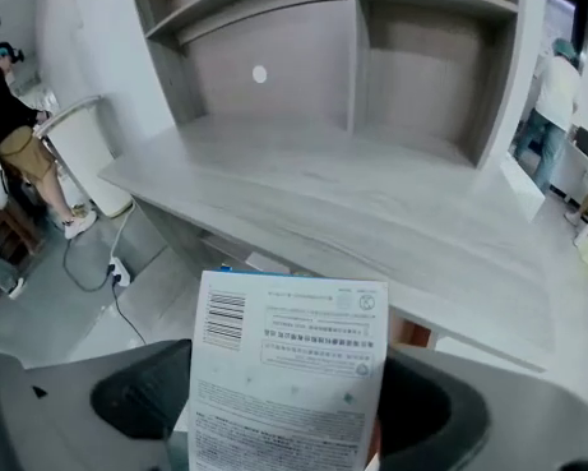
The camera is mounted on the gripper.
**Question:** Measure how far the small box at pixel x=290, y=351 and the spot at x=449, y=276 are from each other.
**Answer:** About 16.4 centimetres.

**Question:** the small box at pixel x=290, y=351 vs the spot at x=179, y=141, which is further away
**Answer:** The farther one is the spot at x=179, y=141.

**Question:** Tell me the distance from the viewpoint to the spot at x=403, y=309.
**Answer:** Somewhere near 13.3 centimetres.

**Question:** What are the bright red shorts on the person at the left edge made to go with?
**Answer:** The shorts are tan, not red.

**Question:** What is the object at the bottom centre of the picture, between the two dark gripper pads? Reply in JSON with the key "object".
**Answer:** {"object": "box"}

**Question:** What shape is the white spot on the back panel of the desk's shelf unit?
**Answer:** The white spot is round.

